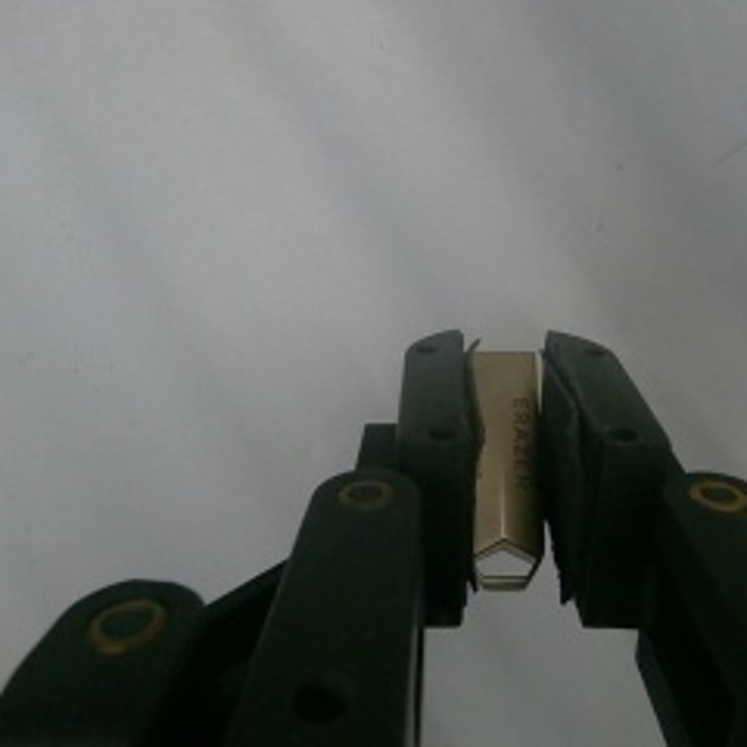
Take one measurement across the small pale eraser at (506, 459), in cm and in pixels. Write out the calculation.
Actual size ≈ 3.2 cm
Edge pixels: (505, 352), (509, 589)
Size in pixels = √((509 - 505)² + (589 - 352)²) = 237 px
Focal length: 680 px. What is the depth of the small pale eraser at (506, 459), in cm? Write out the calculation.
Distance = focal length · actual size / size in pixels = 680 · 3.2 / 237 = 9.2 cm
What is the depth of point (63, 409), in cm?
14.9
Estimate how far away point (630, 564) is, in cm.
7.6
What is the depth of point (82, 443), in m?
0.148
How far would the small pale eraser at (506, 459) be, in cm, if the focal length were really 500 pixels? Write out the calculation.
Distance = focal length · actual size / size in pixels = 500 · 3.2 / 237 = 6.8 cm
